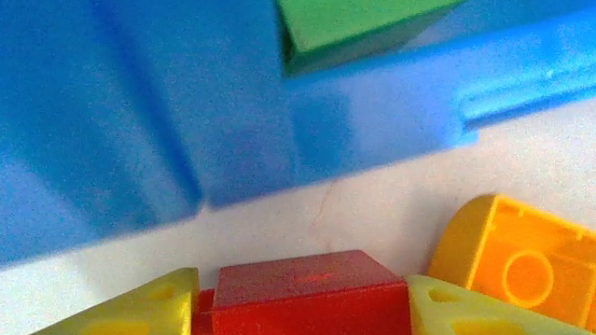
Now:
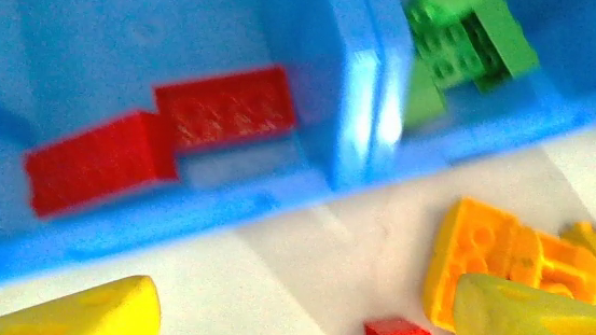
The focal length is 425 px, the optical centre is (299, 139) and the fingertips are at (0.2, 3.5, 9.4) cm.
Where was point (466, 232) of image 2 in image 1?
[494, 269]
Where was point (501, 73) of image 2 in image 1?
out of view
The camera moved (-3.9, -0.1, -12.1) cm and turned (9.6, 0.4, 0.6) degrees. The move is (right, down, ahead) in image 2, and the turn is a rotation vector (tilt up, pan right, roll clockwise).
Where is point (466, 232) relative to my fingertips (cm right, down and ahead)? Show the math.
Same point in image 1: (494, 269)
Lens distortion: small
With the camera's turn undone = (494, 269) rotated by (-9.6, -0.4, -0.6) degrees = (506, 349)
Shift in y = 349 - 232 = 117 px
Pixels from centre = 349 - 139 = 210 px
Depth = (focal length × move down - pixels from centre × move ahead) / shift = (425 × (-0.1) - 210 × (-12.1)) / 117 = (-42.5 - (-2541)) / 117 = 2498.5 / 117 = 21.4 cm
Right of the camera = (x - centre x) × depth / focal length = (466 - 299) × 21.4 / 425 = 8.4 cm
Down from the camera = (y - centre y) × depth / focal length = (232 - 139) × 21.4 / 425 = 4.7 cm
From the fingertips = (right, down, depth) - fingertips = (8.4, 4.7, 21.4) - (0.2, 3.5, 9.4) = (8.2, 1.2, 12.0) cm
Between the fingers? no
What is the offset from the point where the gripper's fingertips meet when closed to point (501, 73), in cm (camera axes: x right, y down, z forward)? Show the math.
Same point in image 1: out of view, so can't triangulate
Estimated depth ≈ 23.1 cm
Right of the camera = (x - centre x) × depth / focal length = (501 - 299) × 23.1 / 425 = 11.0 cm
Down from the camera = (y - centre y) × depth / focal length = (73 - 139) × 23.1 / 425 = -3.6 cm
From the fingertips = (right, down, depth) - fingertips = (11.0, -3.6, 23.1) - (0.2, 3.5, 9.4) = (10.8, -7.1, 13.7) cm
Between the fingers? no
